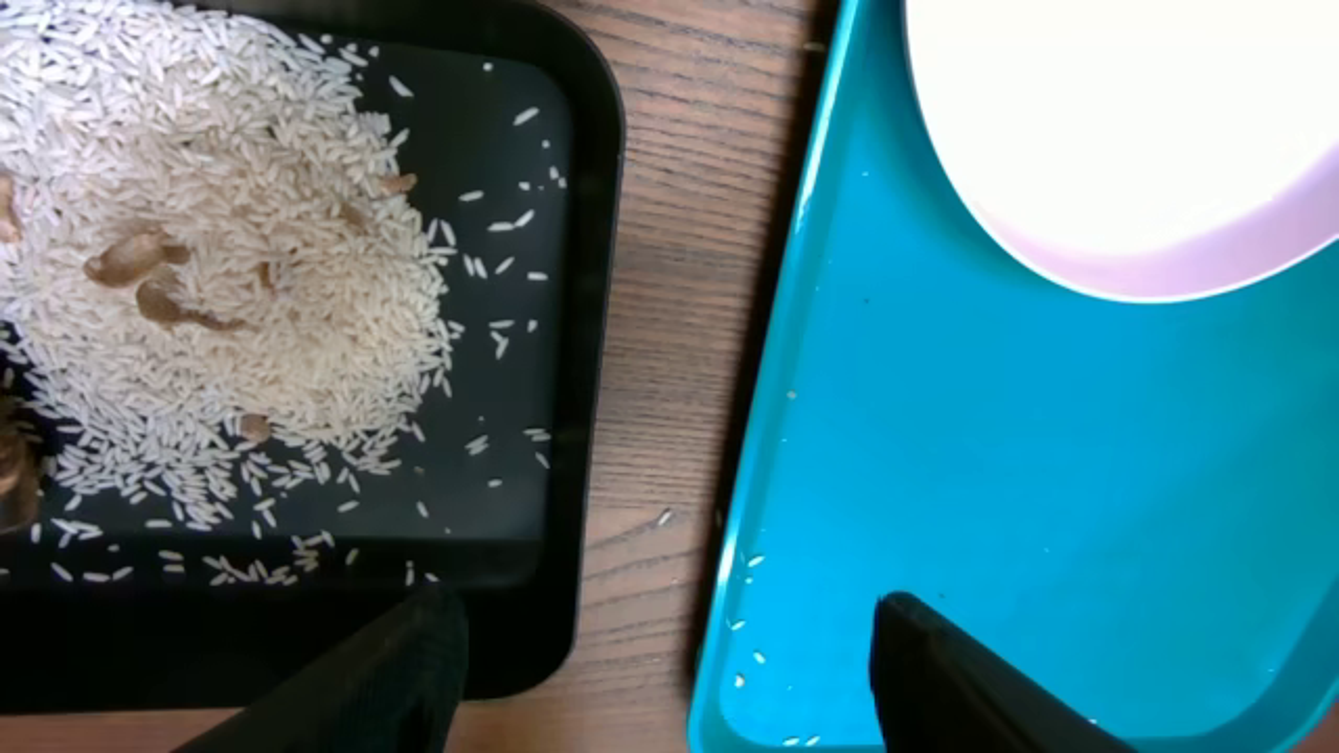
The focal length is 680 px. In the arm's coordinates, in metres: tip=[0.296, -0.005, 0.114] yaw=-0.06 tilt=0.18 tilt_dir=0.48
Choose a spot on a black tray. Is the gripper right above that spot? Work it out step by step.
Black tray: pixel (137, 645)
Going straight down, the gripper lands at: (608, 346)
Gap right in the picture ≈ -0.143 m
Gap up in the picture ≈ -0.082 m
Picture right, in the arm's axes = (cos(yaw), sin(yaw)) = (cos(-0.06), sin(-0.06)) = (0.998, -0.060)
Picture up, in the arm's axes = (-sin(yaw), cos(yaw)) = (0.060, 0.998)
Move = gap right × picture right + gap up × picture up = -0.143 × (0.998, -0.060) + (-0.082) × (0.060, 0.998) = (-0.148, -0.073) m
New position = tip + move = (0.296, -0.005) + (-0.148, -0.073) = (0.148, -0.078) m
Distance to move = √((-0.148)² + (-0.073)²) = 0.165 m
Lined up (within 0.02 m)? 0.165 ≥ 0.02, so no
